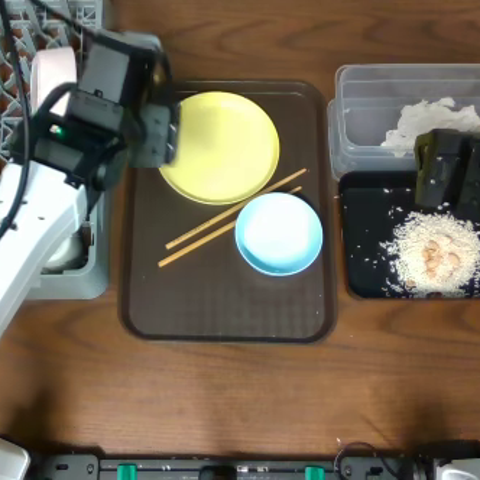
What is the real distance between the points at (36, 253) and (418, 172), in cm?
33.8
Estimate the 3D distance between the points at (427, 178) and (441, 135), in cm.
3.8
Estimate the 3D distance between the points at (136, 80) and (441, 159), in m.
0.27
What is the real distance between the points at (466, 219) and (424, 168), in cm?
5.3
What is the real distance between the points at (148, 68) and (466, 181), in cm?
28.2
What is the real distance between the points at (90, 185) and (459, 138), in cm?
29.9
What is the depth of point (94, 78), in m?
0.56
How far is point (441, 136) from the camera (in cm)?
53.0
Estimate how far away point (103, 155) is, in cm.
53.0
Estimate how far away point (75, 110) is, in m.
0.57
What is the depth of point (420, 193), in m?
0.56
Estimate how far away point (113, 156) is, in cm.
53.5
